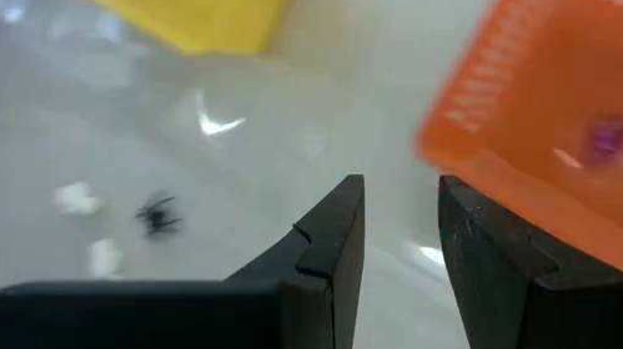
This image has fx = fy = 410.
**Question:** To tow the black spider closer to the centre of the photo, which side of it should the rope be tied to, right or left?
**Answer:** right

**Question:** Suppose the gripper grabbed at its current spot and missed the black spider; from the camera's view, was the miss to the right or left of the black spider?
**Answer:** right

